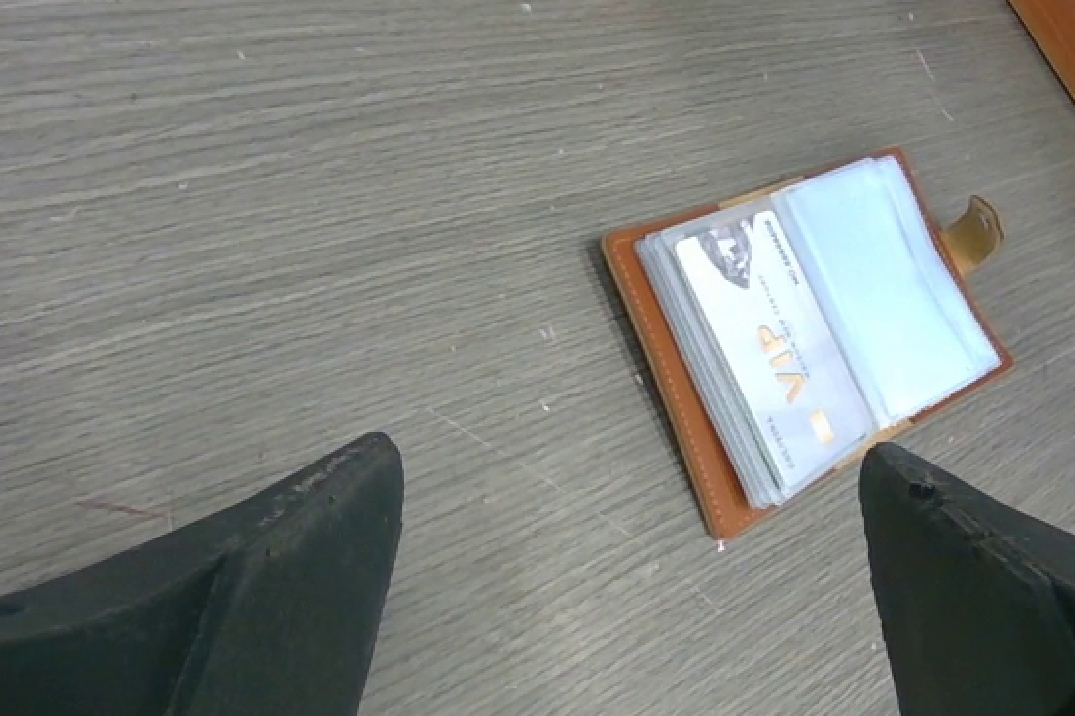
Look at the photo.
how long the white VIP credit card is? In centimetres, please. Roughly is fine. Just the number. 9
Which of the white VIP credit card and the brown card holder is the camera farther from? brown card holder
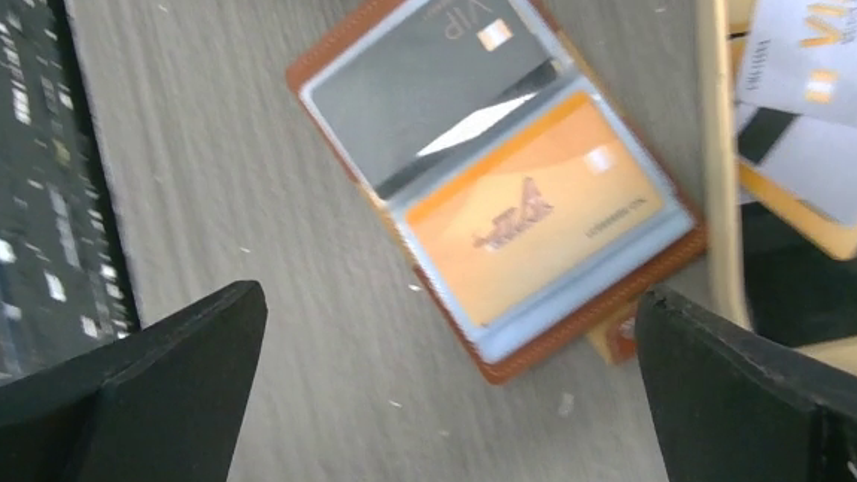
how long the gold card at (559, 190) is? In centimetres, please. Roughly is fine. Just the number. 9
